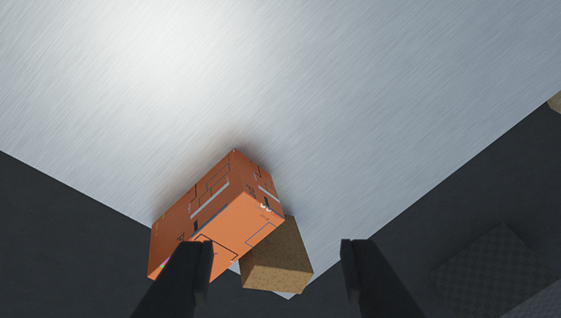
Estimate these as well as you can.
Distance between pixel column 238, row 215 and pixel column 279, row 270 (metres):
0.083
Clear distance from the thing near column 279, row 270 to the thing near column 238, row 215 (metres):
0.006
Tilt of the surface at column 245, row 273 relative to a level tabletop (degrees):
90
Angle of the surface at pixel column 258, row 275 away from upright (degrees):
90
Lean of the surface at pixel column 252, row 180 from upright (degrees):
0
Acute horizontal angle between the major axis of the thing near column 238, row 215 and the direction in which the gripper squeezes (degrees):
42
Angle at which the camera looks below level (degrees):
54
